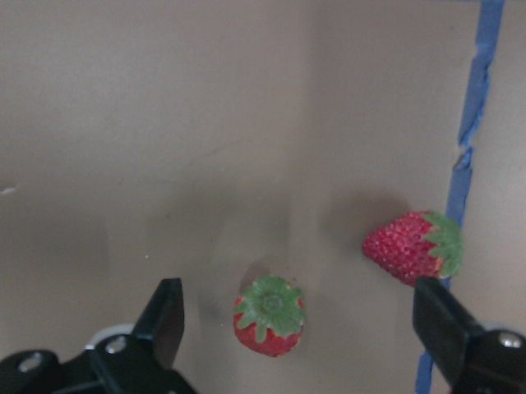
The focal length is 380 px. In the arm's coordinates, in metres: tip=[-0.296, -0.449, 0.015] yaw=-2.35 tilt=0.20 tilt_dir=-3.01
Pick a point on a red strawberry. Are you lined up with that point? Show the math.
Red strawberry: at (421, 244)
Spot straight below the gripper: (294, 282)
Error right in the picture ≈ 0.048 m
Error up in the picture ≈ 0.021 m
Picture right, in the arm's axes = (cos(yaw), sin(yaw)) = (cos(-2.35), sin(-2.35)) = (-0.703, -0.711)
Picture up, in the arm's axes = (-sin(yaw), cos(yaw)) = (0.711, -0.703)
Move = error right × picture right + error up × picture up = 0.048 × (-0.703, -0.711) + 0.021 × (0.711, -0.703) = (-0.019, -0.049) m
Goal = tip + move = (-0.296, -0.449) + (-0.019, -0.049) = (-0.315, -0.498) m
Length of the move = √((-0.019)² + (-0.049)²) = 0.053 m
Lined up (within 0.02 m)? 0.053 ≥ 0.02, so no
